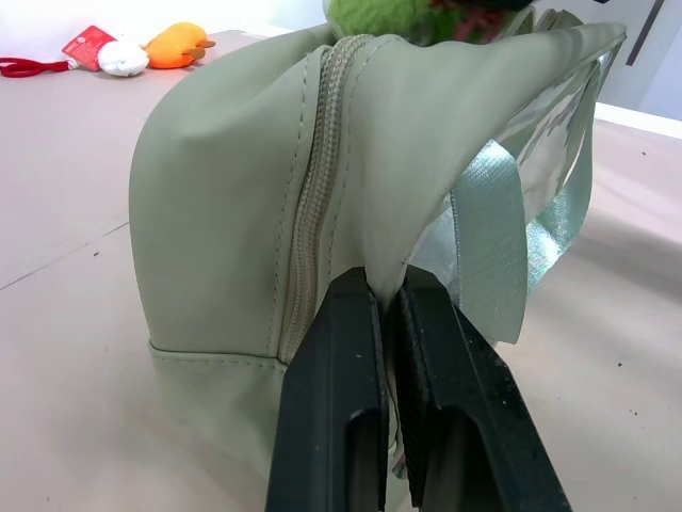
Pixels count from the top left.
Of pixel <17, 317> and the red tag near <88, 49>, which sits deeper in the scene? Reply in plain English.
Between pixel <17, 317> and the red tag near <88, 49>, the greater distance from the camera belongs to the red tag near <88, 49>.
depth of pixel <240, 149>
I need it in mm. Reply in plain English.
Along the camera's viewing axis, pixel <240, 149> is 100 mm out.
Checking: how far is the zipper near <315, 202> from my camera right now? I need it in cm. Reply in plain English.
From the viewpoint of this photo, the zipper near <315, 202> is 10.1 cm away.
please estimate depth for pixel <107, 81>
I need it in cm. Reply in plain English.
From where the picture was taken, pixel <107, 81> is about 53.3 cm away.
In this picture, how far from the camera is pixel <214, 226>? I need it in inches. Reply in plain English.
The depth of pixel <214, 226> is 4.3 in.
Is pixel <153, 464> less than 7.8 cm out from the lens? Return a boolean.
false
